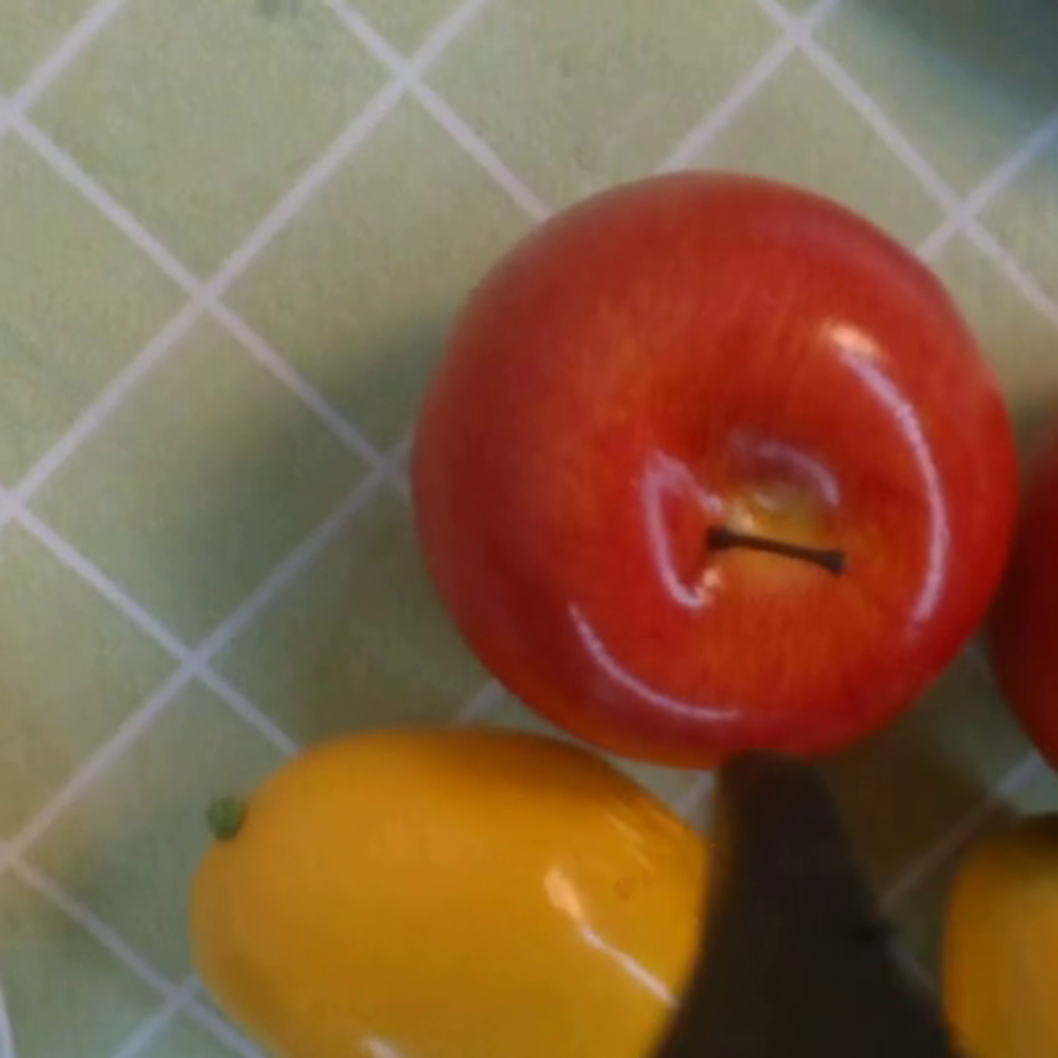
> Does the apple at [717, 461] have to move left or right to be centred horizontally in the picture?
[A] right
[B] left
B
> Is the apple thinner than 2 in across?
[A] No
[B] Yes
A
